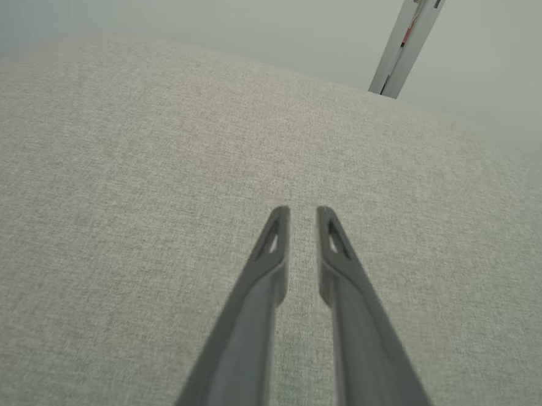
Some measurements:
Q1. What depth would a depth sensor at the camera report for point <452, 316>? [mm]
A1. 172

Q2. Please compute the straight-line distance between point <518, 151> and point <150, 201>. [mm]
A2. 429

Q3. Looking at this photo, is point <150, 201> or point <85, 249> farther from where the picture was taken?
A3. point <150, 201>

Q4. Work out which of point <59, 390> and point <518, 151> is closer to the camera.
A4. point <59, 390>

